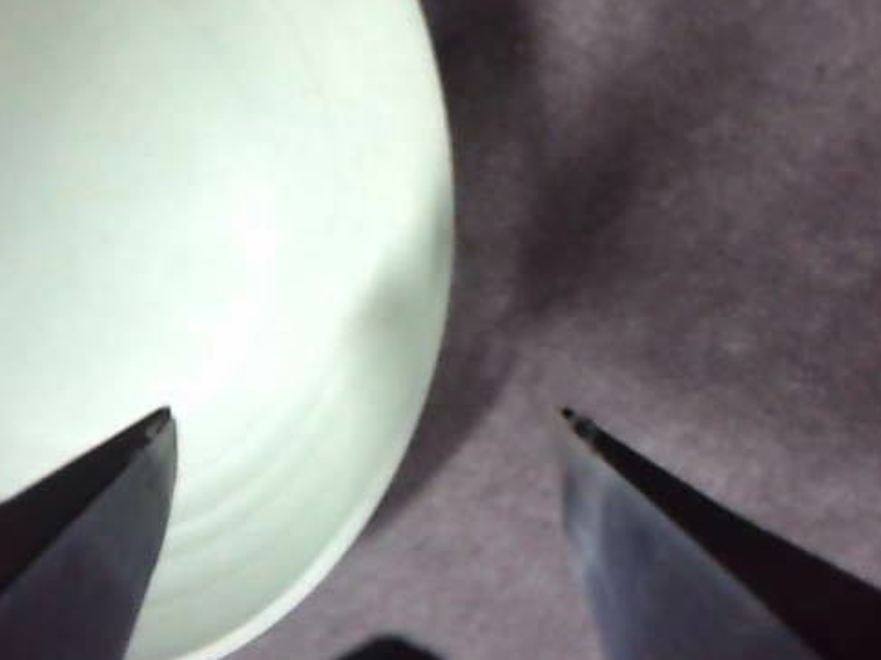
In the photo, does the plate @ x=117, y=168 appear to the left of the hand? Yes
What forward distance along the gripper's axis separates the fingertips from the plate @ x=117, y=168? About 5.8cm
